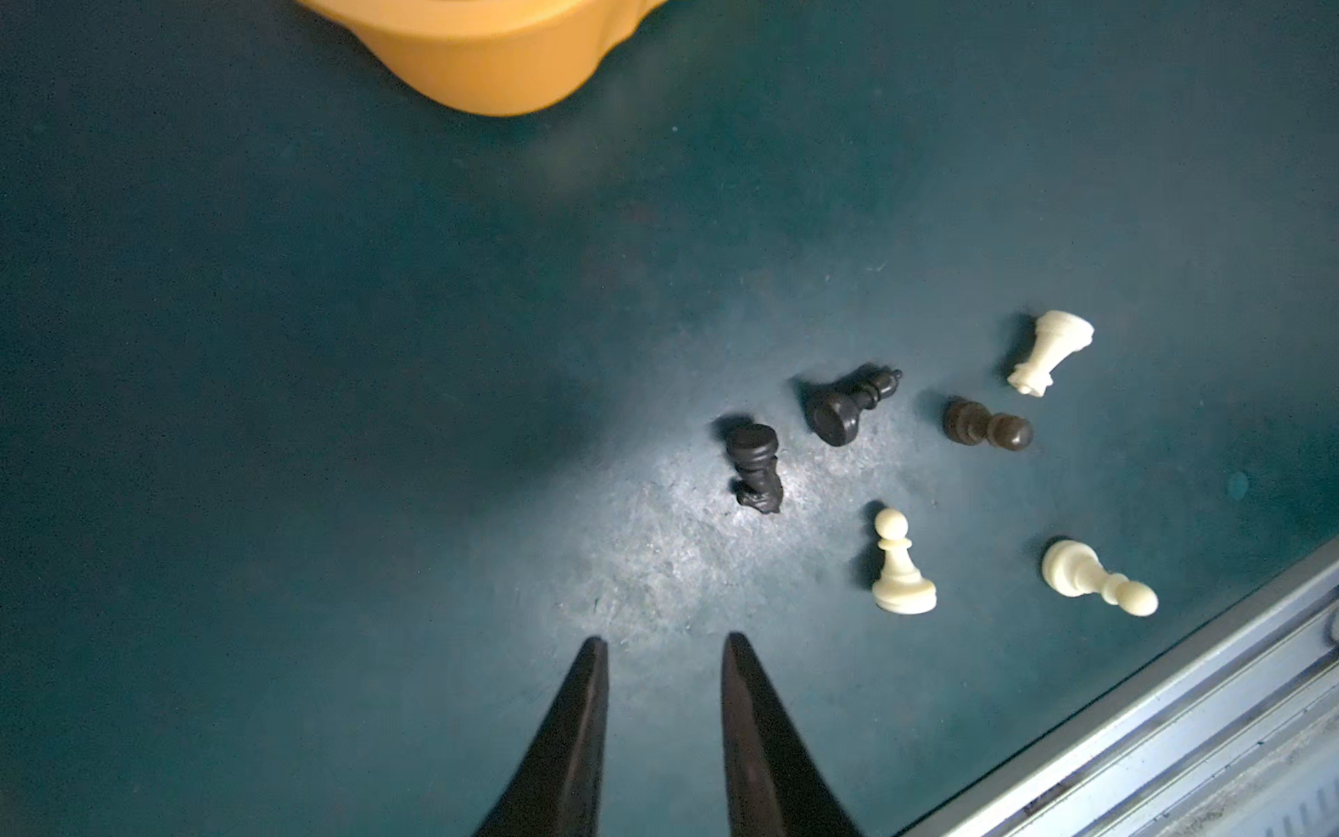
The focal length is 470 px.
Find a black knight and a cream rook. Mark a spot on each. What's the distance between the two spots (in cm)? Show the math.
Black knight: at (756, 467), depth ≈ 15.5 cm
Cream rook: at (1052, 351), depth ≈ 17.0 cm
Gap in the image plane ≈ 11.7 cm
Depth gap = 17.0 - 15.5 = 1.5 cm
Straight-line distance = √(gap in the image plane² + depth gap²) = √(11.7² + 1.5²) = 11.8 cm
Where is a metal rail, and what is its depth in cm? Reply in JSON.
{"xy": [1159, 725], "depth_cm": 21.0}
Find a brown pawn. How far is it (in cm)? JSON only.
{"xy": [985, 427], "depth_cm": 16.6}
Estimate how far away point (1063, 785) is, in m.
0.207
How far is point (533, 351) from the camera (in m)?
0.151
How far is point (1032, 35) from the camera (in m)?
0.164
